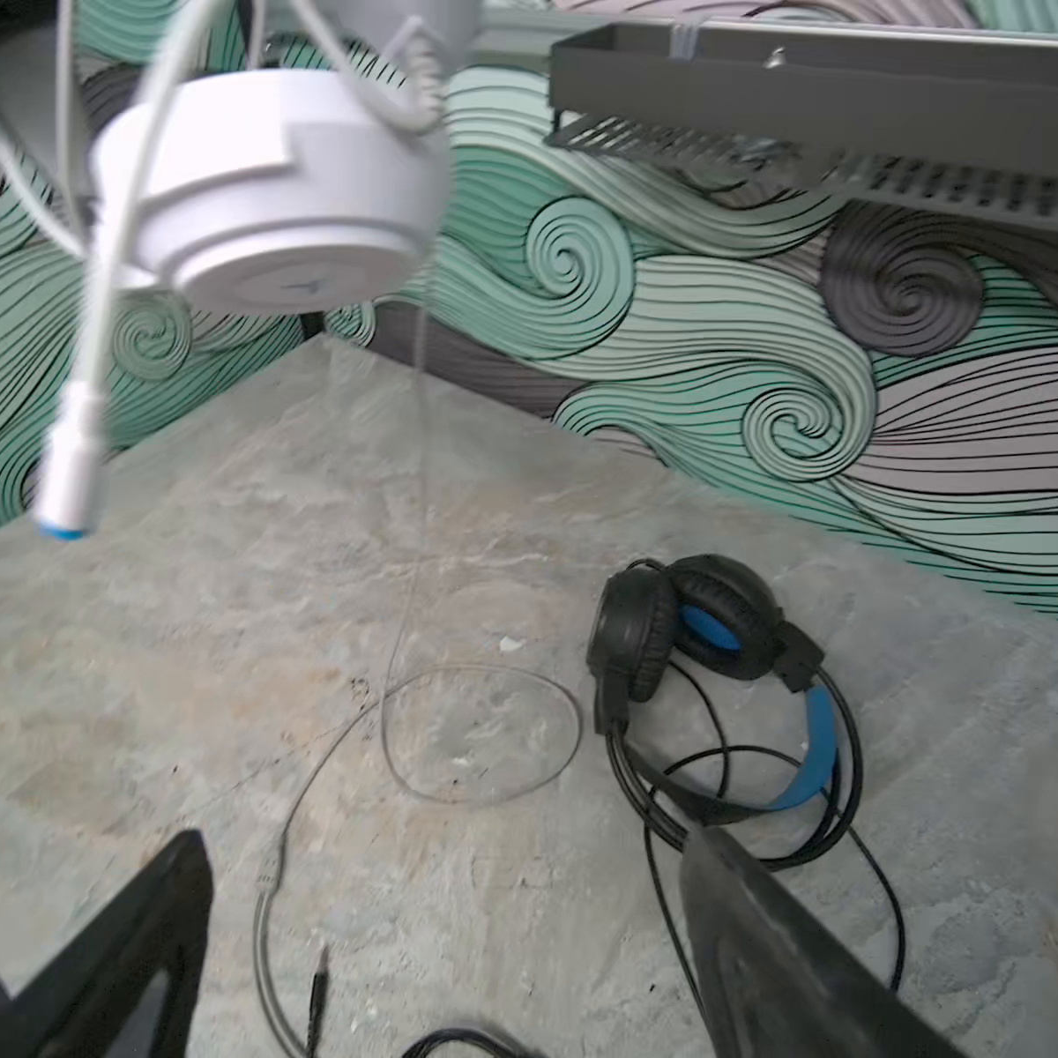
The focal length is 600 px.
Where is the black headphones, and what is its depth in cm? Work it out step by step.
Pixel: (700, 604)
Endpoints: (595, 701), (816, 675)
Size in the image = √((816 - 595)² + (701 - 675)²) = 223 px
Physical size ≈ 17.7 cm
Depth = focal length × physical size / size in the image = 600 × 17.7 / 223 = 47.6 cm
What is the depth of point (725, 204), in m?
0.558
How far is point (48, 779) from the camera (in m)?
0.479
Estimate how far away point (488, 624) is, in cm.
56.7
